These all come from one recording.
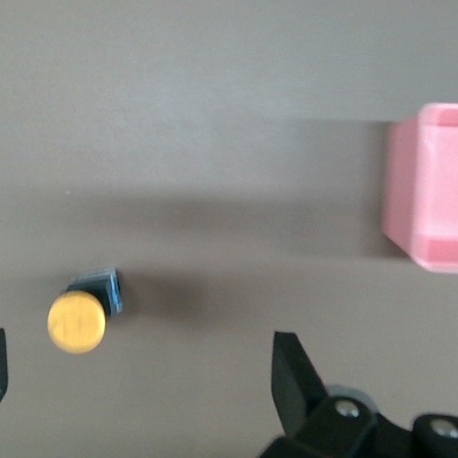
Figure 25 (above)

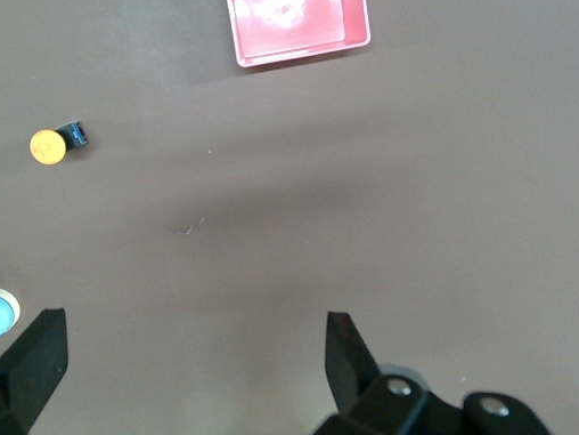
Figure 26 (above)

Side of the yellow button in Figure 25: left.
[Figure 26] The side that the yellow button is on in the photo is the left.
